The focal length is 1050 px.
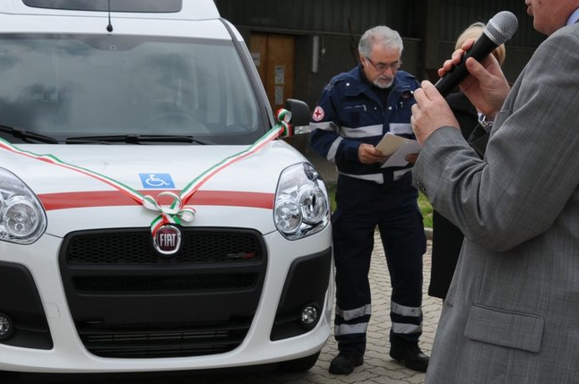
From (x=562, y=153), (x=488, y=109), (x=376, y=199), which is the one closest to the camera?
(x=562, y=153)

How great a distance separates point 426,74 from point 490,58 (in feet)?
54.4

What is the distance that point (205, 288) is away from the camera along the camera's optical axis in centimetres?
533

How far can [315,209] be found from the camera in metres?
5.72

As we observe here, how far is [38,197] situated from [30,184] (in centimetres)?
10

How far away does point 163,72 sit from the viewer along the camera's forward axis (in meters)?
6.33

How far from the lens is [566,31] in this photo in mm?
2191

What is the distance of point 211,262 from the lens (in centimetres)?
533

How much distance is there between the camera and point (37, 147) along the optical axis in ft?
18.6

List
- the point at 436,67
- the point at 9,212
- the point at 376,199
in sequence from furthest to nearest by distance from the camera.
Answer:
1. the point at 436,67
2. the point at 376,199
3. the point at 9,212

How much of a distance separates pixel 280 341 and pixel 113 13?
2459mm

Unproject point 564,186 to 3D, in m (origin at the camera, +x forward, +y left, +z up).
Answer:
(2.15, -0.57, 0.01)

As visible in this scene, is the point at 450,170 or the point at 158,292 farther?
the point at 158,292

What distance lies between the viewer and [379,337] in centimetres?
748

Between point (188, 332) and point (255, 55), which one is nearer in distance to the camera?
point (188, 332)

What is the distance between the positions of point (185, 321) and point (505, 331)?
3.22 meters

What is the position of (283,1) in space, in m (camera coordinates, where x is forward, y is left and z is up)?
(16.51, 0.09, 3.02)

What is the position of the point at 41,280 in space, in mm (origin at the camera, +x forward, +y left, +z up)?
(5141, 1208, -432)

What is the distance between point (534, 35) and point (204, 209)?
18918 mm

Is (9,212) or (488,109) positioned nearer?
(488,109)

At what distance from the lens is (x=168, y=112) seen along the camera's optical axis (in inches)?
242

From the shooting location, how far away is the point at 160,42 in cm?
650

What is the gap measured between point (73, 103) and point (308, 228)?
5.17 feet
